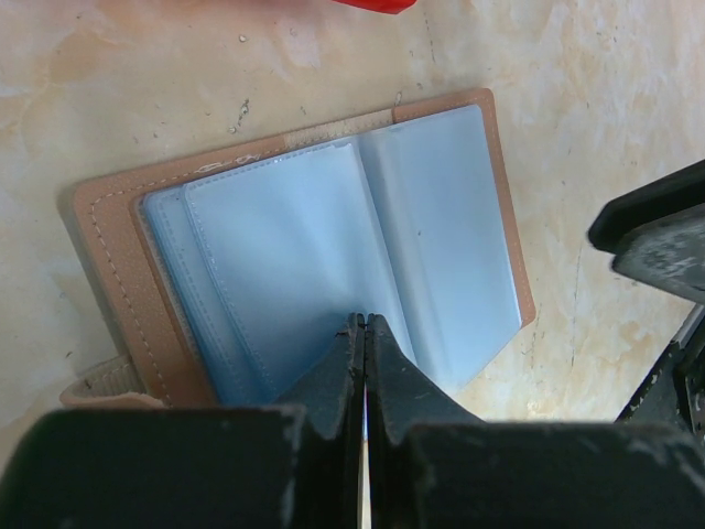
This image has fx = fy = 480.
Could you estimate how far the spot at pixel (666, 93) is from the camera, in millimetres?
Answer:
322mm
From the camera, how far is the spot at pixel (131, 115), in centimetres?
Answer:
11.7cm
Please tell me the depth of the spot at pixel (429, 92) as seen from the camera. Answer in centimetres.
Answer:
17.9cm
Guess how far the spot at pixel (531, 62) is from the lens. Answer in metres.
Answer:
0.220m
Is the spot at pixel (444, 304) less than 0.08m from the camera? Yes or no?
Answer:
no
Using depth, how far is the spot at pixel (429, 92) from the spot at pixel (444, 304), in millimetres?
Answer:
80mm
